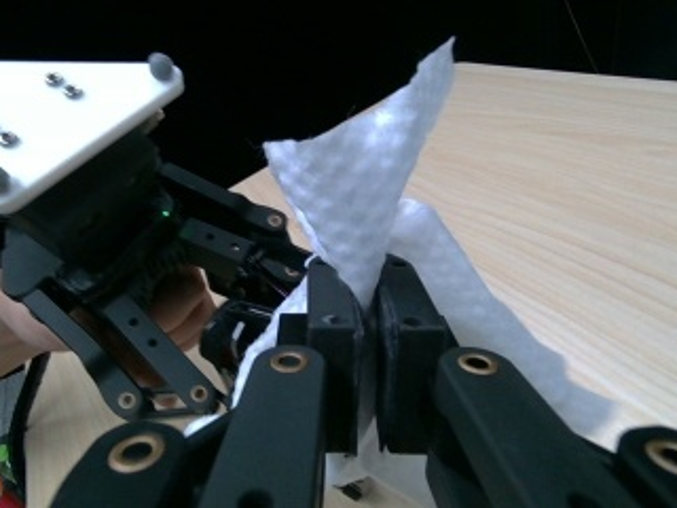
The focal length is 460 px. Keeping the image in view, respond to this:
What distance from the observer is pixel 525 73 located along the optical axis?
53.1cm

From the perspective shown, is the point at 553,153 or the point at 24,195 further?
the point at 553,153

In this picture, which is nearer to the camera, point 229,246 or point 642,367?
point 229,246

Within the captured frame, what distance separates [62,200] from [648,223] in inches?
12.86

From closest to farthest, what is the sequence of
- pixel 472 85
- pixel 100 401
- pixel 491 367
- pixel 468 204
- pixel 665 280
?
pixel 491 367 → pixel 665 280 → pixel 100 401 → pixel 468 204 → pixel 472 85

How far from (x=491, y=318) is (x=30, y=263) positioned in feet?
0.493

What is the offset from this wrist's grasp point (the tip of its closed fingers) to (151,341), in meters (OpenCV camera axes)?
(-0.063, 0.022, 0.034)

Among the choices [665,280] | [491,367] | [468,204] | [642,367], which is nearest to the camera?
[491,367]

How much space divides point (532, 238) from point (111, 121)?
283 mm

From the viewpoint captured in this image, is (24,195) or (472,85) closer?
(24,195)

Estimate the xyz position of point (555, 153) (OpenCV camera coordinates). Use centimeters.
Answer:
(17.9, -8.3, 39.1)

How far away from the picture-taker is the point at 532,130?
431 millimetres

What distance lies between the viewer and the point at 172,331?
0.201 m

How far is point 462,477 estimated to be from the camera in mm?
68

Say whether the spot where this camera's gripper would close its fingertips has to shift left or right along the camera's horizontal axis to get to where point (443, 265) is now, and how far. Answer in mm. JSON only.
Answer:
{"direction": "right", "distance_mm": 26}

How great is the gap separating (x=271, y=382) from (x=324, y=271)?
1.37 inches

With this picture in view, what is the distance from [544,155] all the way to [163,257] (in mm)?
337

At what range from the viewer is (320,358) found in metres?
0.069

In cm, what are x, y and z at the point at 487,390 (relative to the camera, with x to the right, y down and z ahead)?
(2.0, 1.8, 6.3)

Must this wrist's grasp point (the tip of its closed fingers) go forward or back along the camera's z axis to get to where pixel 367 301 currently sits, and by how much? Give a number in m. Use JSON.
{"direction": "back", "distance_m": 0.020}

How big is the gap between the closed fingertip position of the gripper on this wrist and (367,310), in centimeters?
2.1

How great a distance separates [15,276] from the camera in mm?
149

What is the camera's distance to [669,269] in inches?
10.62

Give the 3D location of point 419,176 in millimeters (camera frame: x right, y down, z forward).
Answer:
(73, -70, 424)

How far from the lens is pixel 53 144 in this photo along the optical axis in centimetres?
10.8

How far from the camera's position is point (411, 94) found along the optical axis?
0.086 meters

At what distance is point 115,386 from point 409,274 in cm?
10.3
